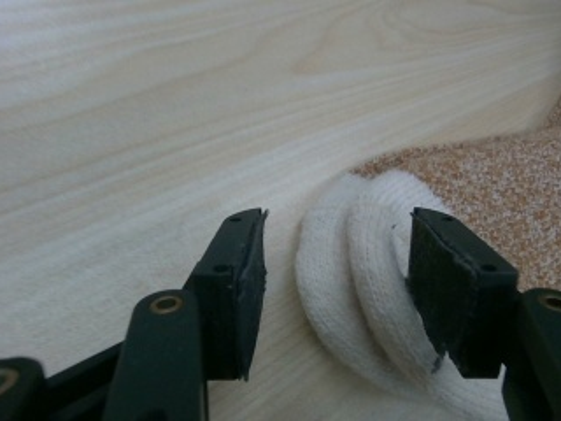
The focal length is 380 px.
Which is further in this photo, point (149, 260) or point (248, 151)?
point (248, 151)

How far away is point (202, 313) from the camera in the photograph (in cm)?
7.1

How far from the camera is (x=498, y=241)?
12.8 cm

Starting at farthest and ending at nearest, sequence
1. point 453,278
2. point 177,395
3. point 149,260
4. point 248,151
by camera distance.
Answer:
point 248,151, point 149,260, point 453,278, point 177,395

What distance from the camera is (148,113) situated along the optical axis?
0.456ft

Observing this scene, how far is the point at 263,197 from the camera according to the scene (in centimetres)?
13.9

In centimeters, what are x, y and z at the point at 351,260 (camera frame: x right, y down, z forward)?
(1.9, 1.3, 9.9)

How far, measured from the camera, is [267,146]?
148 mm

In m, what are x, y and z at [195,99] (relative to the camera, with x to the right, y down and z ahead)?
(-0.032, -0.042, 0.147)

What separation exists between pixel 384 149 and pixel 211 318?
12.1 cm

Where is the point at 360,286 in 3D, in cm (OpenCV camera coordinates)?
(2.0, 1.9, 9.5)

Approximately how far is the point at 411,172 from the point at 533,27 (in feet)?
0.749

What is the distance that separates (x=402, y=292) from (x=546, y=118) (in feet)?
0.638

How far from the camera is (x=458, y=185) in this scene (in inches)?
5.19

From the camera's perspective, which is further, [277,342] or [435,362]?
[277,342]

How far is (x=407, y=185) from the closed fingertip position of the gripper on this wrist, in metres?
0.028

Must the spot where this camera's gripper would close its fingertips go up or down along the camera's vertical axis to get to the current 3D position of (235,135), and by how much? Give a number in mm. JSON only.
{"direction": "up", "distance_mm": 36}

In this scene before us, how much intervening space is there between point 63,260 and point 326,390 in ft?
0.283

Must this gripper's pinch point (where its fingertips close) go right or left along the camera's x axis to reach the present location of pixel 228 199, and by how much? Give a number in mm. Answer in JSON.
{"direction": "left", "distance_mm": 36}

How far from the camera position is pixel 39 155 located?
12.2 centimetres

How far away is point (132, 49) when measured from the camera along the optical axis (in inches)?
5.83

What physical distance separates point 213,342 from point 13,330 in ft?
0.207

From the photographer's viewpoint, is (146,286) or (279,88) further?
(279,88)

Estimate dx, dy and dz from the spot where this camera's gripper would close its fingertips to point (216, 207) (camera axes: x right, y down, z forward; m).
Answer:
(-0.040, -0.008, 0.019)

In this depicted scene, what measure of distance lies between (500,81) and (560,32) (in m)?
0.116

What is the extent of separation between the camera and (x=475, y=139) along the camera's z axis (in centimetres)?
18.8

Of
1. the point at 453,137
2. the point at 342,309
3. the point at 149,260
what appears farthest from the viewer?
the point at 453,137
